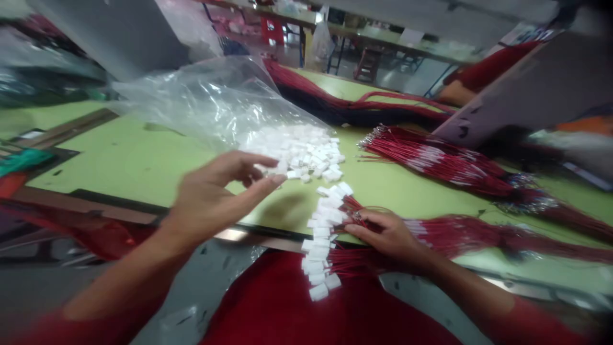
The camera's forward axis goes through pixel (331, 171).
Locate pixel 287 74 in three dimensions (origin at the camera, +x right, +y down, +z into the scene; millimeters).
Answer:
(-197, -573, 675)

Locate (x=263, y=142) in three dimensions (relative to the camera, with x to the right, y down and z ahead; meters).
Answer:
(-0.168, -0.098, 0.374)

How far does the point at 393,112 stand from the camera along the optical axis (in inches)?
23.72

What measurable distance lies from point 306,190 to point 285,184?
5.6cm

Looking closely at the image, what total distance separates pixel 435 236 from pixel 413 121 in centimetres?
55.6

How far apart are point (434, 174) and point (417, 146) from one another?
0.129 m

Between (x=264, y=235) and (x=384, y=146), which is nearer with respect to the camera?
(x=264, y=235)

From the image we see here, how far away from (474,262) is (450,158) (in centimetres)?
31.8

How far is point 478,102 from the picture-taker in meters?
0.373

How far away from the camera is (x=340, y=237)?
29.5 cm

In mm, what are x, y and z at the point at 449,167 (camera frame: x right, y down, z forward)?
(304, -17, 393)

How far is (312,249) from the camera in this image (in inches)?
9.14

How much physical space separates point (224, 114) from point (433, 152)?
0.511 meters

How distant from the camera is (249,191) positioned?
0.514 ft

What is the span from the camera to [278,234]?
0.299 meters

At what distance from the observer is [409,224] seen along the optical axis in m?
0.301

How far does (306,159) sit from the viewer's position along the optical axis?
14.56 inches

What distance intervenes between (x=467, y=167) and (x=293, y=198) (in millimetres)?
458

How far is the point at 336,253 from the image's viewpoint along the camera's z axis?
26.7 cm
